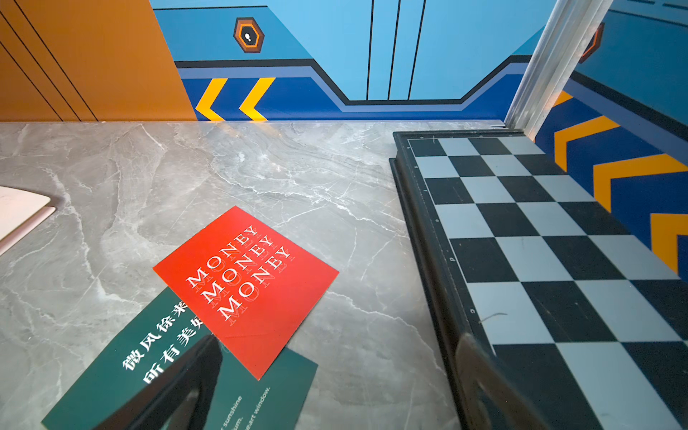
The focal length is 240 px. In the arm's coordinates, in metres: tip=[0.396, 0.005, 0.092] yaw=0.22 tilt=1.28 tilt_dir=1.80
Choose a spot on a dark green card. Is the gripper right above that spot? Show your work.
Dark green card: pixel (252, 404)
Going straight down, the gripper lands at: (340, 398)
Offset right in the image ≈ -0.055 m
Offset up in the image ≈ -0.003 m
Image right, in the arm's axes = (cos(yaw), sin(yaw)) = (cos(0.22), sin(0.22)) = (0.976, 0.218)
Image up, in the arm's axes = (-sin(yaw), cos(yaw)) = (-0.218, 0.976)
Move = offset right · image right + offset up · image up = -0.055 · (0.976, 0.218) + (-0.003) · (-0.218, 0.976) = (-0.053, -0.015) m
Goal = tip + move = (0.396, 0.005) + (-0.053, -0.015) = (0.343, -0.010) m
Length of the move = √((-0.053)² + (-0.015)²) = 0.055 m
Lined up (within 0.02 m)? 0.055 ≥ 0.02, so no
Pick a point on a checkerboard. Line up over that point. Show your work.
Checkerboard: pixel (574, 303)
Going straight down, the gripper lands at: (340, 398)
Offset right in the image ≈ 0.146 m
Offset up in the image ≈ 0.039 m
Image right, in the arm's axes = (cos(yaw), sin(yaw)) = (cos(0.22), sin(0.22)) = (0.976, 0.218)
Image up, in the arm's axes = (-sin(yaw), cos(yaw)) = (-0.218, 0.976)
Move = offset right · image right + offset up · image up = 0.146 · (0.976, 0.218) + 0.039 · (-0.218, 0.976) = (0.134, 0.070) m
Goal = tip + move = (0.396, 0.005) + (0.134, 0.070) = (0.530, 0.075) m
Length of the move = √(0.134² + 0.070²) = 0.151 m
Lined up before moving (within 0.02 m)? 0.151 ≥ 0.02, so no
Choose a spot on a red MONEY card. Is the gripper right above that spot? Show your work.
Red MONEY card: pixel (249, 281)
Going straight down, the gripper lands at: (340, 398)
Offset right in the image ≈ -0.078 m
Offset up in the image ≈ 0.077 m
Image right, in the arm's axes = (cos(yaw), sin(yaw)) = (cos(0.22), sin(0.22)) = (0.976, 0.218)
Image up, in the arm's axes = (-sin(yaw), cos(yaw)) = (-0.218, 0.976)
Move = offset right · image right + offset up · image up = -0.078 · (0.976, 0.218) + 0.077 · (-0.218, 0.976) = (-0.093, 0.058) m
Goal = tip + move = (0.396, 0.005) + (-0.093, 0.058) = (0.303, 0.063) m
Length of the move = √((-0.093)² + 0.058²) = 0.110 m
Lined up (within 0.02 m)? 0.110 ≥ 0.02, so no
